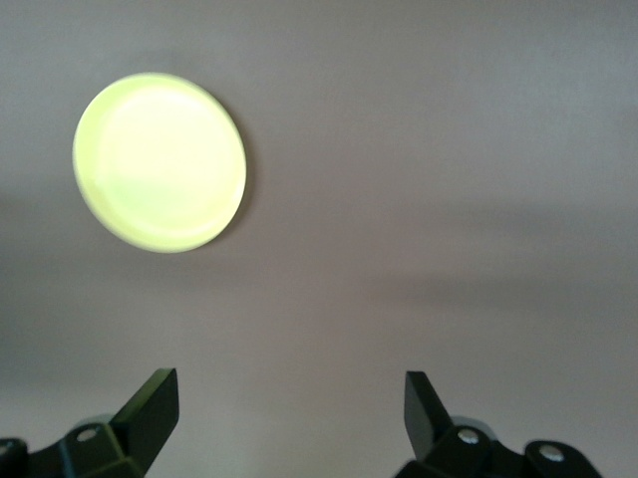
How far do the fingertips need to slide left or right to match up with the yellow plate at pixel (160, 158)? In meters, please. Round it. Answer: For the yellow plate at pixel (160, 158): 0.16 meters left.
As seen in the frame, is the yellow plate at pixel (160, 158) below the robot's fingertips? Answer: No.
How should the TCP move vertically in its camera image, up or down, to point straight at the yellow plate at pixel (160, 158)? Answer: Up, in the image.
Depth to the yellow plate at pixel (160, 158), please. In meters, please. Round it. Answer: Approximately 0.42 meters.
